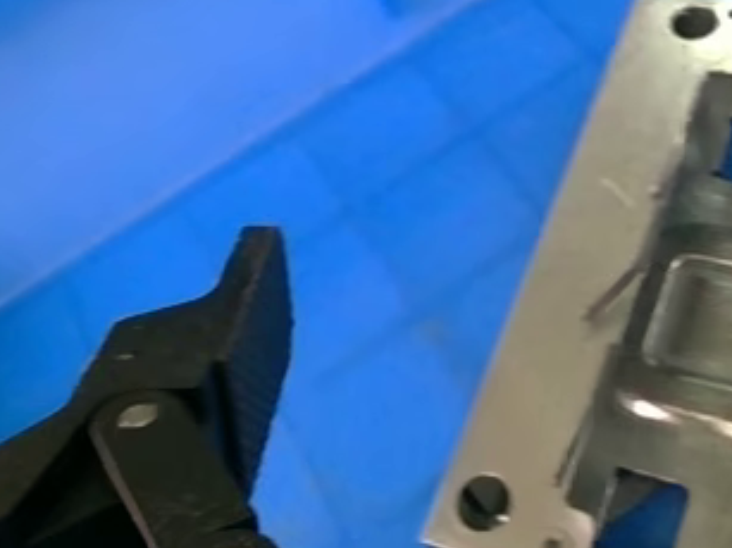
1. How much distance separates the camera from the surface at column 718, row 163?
Around 10.4 in.
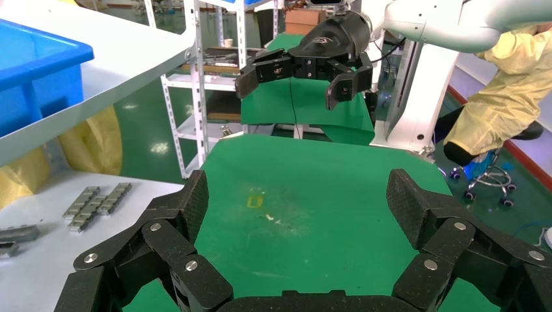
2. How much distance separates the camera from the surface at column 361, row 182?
Around 28.2 in.
